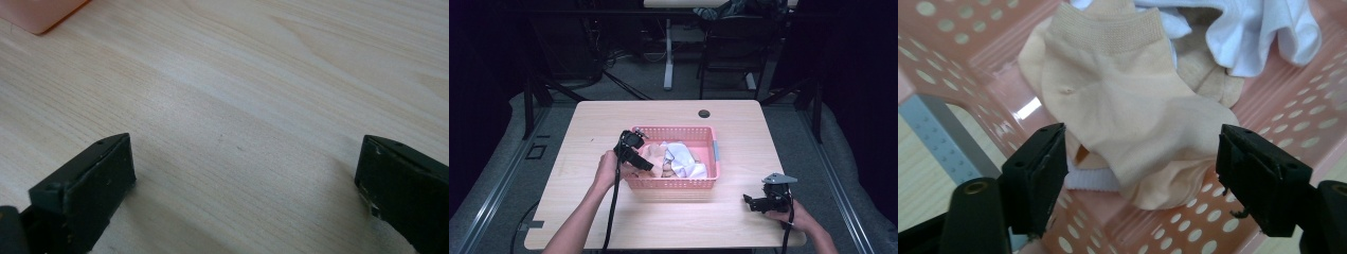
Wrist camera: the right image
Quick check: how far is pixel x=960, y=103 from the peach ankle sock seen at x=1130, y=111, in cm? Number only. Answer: 9.3
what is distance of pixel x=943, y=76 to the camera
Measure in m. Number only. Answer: 0.129
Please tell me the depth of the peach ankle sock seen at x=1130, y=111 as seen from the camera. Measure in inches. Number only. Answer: 5.3
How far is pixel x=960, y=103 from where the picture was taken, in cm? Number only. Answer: 12.3
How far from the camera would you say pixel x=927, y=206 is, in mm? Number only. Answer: 169
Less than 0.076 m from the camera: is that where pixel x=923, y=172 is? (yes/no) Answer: No
